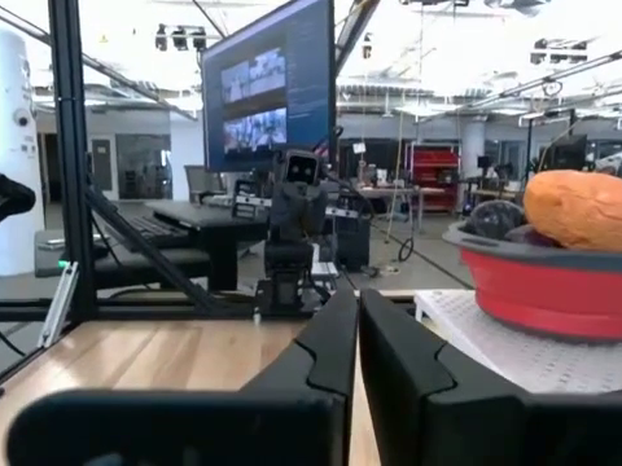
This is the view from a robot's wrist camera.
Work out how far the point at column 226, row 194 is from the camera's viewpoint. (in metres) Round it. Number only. 1.4
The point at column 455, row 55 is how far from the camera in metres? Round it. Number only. 5.1
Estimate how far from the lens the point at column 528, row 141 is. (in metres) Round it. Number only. 5.3
